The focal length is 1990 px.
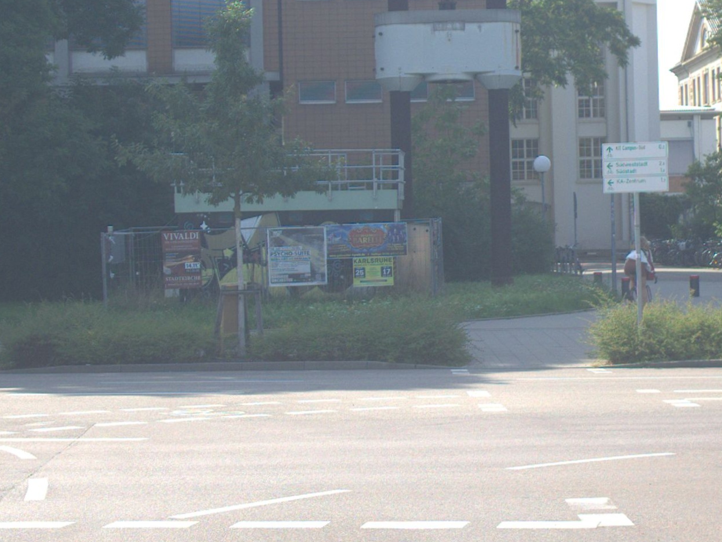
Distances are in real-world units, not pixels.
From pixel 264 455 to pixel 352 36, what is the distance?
180ft

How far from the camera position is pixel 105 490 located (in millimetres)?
13004

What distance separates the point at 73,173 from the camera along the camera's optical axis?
43830mm

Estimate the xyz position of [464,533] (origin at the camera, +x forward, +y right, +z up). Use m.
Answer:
(10.27, 0.54, -1.35)

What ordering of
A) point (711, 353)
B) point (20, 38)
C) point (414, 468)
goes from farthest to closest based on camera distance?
point (20, 38) → point (711, 353) → point (414, 468)

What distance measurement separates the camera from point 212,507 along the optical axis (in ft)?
37.8

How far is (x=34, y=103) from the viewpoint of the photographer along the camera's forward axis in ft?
146

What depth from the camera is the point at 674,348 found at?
2991cm

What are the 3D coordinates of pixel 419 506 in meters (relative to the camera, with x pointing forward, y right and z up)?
(11.55, 0.34, -1.36)

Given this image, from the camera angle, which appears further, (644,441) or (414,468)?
(644,441)

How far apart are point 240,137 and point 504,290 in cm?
1332

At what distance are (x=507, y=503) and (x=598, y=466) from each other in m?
2.22

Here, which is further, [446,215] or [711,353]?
[446,215]

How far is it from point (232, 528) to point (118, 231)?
130ft

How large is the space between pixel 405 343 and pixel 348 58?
39672 millimetres

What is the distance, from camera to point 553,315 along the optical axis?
40496 millimetres

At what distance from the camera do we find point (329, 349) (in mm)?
31127

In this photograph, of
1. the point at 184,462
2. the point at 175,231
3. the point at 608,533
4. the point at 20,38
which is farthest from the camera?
the point at 175,231

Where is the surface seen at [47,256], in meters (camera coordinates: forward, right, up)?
(49.89, -7.82, 0.36)

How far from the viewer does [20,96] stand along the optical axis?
4290 centimetres

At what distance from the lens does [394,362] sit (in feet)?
101

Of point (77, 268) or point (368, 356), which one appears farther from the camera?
point (77, 268)

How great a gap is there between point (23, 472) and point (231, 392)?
10716 mm
